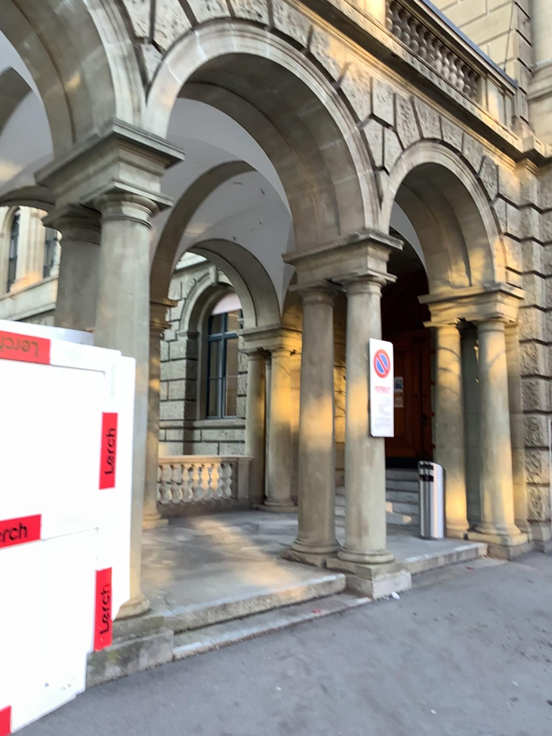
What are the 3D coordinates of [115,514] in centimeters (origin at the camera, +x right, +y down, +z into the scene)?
(-106, 103, 407)

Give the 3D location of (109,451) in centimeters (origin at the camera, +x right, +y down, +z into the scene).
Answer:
(-108, 60, 400)

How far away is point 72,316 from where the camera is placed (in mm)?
4789

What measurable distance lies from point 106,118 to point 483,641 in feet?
15.8

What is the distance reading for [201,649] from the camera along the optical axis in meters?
4.32

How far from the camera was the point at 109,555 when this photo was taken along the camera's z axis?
158 inches

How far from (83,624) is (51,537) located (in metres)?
0.67

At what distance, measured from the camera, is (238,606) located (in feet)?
15.9

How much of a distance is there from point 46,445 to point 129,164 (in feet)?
7.15

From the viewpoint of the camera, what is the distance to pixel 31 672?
3.42 metres

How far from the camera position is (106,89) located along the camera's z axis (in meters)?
4.56

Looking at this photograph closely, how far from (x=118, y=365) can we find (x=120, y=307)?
0.48m

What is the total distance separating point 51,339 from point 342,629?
314 centimetres

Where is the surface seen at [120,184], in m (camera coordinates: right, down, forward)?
(-1.12, -1.28, 4.45)

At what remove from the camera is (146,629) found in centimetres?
417

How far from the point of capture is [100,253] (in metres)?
4.50

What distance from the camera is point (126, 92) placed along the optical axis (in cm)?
456
